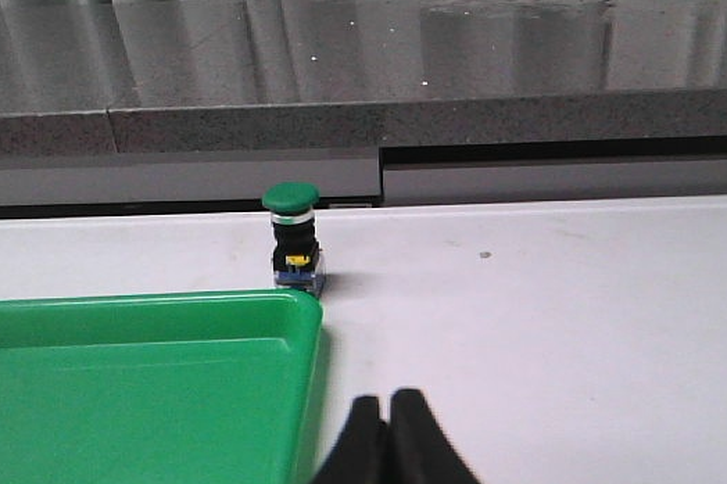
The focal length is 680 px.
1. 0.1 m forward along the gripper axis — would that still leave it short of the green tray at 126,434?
Yes
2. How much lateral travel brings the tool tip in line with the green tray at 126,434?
Left: 14.2 cm
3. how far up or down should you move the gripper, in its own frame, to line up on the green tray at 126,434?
Down: 14.8 cm
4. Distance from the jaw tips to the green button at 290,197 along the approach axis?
33.7 cm
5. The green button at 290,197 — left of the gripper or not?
Yes
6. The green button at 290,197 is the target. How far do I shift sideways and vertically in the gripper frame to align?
Left: 6.6 cm, then down: 4.9 cm
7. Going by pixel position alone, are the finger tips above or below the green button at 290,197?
Below
